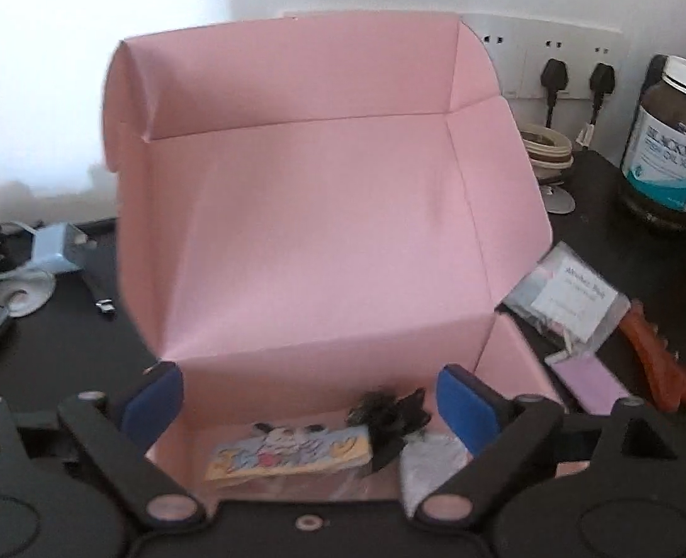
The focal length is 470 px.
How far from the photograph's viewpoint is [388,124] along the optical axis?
242mm

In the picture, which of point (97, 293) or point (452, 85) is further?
point (97, 293)

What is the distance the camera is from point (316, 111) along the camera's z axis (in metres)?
0.233

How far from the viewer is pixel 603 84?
469 millimetres

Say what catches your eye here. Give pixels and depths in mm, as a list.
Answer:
- open pink box (308,227): 223 mm
- cartoon card (289,454): 214 mm
- black clip (387,414): 226 mm

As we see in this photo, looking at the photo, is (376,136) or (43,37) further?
(43,37)

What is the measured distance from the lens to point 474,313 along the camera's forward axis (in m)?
0.228

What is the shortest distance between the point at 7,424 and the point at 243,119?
7.51 inches

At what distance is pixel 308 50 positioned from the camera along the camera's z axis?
21.1 centimetres

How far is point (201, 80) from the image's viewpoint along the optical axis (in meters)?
0.206

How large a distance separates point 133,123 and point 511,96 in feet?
1.329

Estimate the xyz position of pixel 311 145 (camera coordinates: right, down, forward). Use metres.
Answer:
(-0.016, -0.068, 0.232)

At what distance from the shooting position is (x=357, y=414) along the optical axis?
0.232 m

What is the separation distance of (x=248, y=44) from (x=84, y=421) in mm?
187

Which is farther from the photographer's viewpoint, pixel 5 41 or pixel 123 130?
pixel 5 41

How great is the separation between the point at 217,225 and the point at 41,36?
26.3 cm

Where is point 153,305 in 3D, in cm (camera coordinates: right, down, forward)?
(-8.4, 1.2, 19.8)

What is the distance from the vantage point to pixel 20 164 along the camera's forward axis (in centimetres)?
34.6
